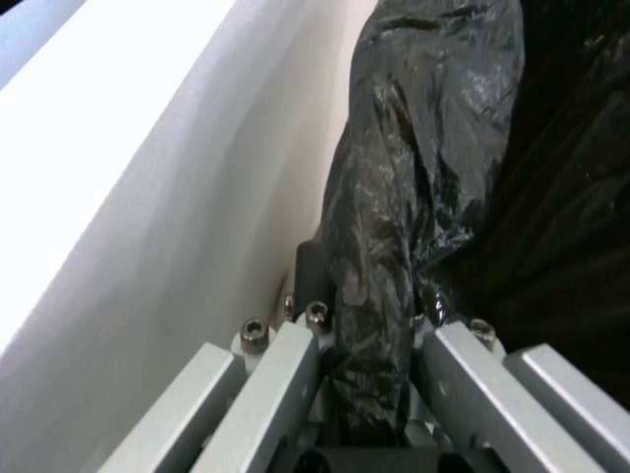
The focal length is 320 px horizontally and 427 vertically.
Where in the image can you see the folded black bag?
[401, 217]

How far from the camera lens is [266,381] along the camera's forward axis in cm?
7.4
